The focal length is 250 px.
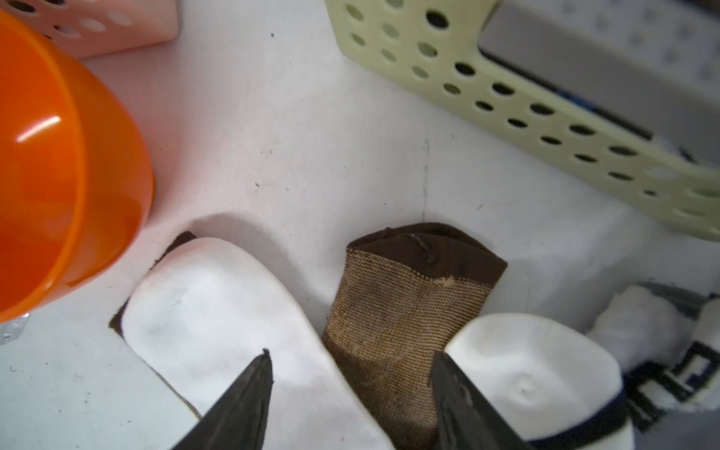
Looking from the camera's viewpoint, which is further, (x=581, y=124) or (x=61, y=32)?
(x=61, y=32)

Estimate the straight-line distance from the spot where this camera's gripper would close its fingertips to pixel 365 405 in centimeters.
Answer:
4.5

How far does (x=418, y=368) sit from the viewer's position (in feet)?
0.395

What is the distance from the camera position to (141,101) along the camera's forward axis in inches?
5.67

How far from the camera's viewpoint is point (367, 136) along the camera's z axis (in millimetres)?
132

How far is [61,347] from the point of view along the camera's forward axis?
156mm

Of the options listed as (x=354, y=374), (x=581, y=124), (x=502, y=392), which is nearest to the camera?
(x=581, y=124)

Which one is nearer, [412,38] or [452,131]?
[412,38]

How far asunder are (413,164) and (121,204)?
5.16 inches

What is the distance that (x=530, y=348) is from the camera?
100mm

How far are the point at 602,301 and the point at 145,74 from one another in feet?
0.875

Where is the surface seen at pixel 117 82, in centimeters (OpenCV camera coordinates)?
(-13.4, -7.7, 14.5)

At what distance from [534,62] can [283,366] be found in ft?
0.470

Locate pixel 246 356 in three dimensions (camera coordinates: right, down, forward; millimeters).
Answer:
(-53, 64, 131)

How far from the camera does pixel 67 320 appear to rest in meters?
0.154

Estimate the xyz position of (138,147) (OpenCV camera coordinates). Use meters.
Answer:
(-0.096, -0.033, 0.115)

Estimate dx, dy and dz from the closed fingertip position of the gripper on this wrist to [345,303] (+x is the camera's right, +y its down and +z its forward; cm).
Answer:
(-0.3, -1.5, 2.7)

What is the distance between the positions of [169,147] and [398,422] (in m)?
0.184

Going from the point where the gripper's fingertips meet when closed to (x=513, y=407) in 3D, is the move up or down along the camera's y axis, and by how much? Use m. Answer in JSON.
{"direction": "down", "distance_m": 0.018}

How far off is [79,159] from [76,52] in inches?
3.94

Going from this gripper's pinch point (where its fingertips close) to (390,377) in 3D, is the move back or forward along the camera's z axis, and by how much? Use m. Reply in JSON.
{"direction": "forward", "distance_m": 0.027}

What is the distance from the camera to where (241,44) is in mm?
137

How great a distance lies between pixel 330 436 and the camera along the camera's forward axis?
12.4cm

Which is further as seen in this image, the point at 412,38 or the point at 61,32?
the point at 61,32

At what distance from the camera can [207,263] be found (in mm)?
124

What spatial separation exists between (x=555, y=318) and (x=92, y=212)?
204mm

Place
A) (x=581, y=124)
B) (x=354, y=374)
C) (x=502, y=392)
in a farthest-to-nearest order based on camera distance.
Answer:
(x=354, y=374), (x=502, y=392), (x=581, y=124)
